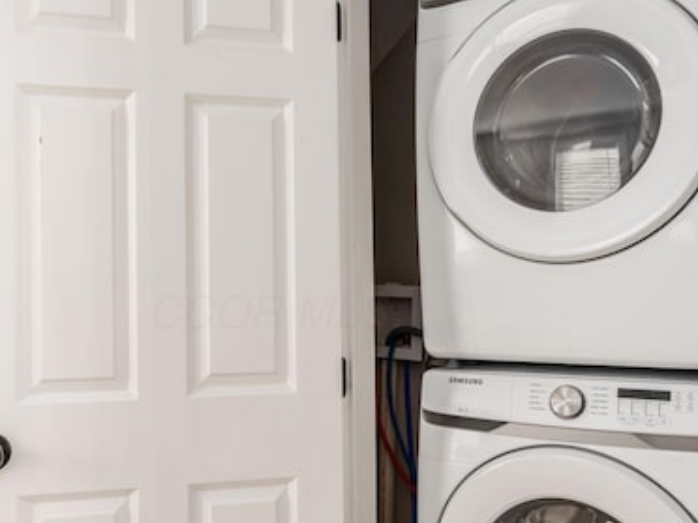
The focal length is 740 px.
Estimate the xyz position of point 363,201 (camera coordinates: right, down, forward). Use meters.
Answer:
(0.03, -0.13, 1.67)

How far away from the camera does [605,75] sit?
158cm

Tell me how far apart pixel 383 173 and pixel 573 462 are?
1.43 metres

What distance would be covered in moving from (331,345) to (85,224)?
0.55m

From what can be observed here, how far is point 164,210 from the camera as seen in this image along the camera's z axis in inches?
56.4

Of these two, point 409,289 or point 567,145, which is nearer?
point 567,145

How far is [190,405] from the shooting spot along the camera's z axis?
1.43 m

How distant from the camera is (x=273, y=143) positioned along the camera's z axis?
152cm

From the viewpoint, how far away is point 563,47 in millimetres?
1616

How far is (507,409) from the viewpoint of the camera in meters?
1.58

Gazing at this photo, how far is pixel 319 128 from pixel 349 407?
0.59 metres

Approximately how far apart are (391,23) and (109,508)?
6.23 feet

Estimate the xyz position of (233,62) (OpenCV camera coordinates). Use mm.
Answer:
(-231, -393, 1490)

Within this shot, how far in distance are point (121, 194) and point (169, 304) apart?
0.77 ft

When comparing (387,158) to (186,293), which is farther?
(387,158)

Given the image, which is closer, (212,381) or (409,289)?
(212,381)

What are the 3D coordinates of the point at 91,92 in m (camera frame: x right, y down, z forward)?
(-0.50, -0.32, 1.41)

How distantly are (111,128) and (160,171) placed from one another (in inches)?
4.9

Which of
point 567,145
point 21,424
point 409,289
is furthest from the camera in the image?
point 409,289

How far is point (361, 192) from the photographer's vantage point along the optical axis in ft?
5.46

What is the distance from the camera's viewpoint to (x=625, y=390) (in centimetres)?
148

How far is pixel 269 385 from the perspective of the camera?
149 centimetres

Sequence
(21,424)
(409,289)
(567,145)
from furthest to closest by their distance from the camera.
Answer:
(409,289)
(567,145)
(21,424)
